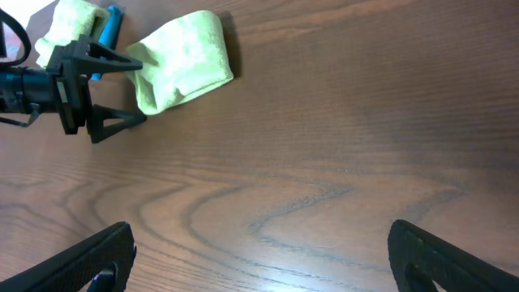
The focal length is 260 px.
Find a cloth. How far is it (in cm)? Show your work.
Pixel: (181, 53)
Edge pixels: (163, 25), (193, 98)
Size in pixels = sqrt((193 - 163)**2 + (98 - 25)**2) = 79 px
Actual size ~ 10.5 cm
Distance = focal length * actual size / size in pixels = 260 * 10.5 / 79 = 34.6 cm
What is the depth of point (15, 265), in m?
0.497
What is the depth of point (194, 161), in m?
0.339
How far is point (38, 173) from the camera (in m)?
0.540
